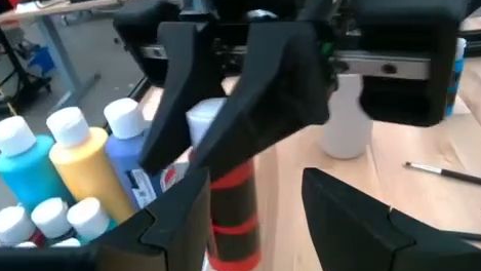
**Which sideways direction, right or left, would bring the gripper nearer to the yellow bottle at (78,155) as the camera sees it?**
left

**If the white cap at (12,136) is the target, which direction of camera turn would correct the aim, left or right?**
left

